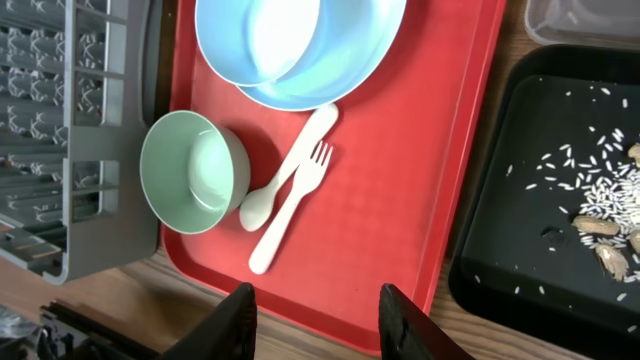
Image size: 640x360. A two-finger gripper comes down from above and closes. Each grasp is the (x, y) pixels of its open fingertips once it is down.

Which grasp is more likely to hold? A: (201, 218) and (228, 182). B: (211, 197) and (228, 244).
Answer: B

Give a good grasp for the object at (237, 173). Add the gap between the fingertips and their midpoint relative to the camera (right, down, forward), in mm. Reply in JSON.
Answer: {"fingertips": [[169, 106], [193, 159]], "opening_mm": 64, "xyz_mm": [-143, -49, 342]}

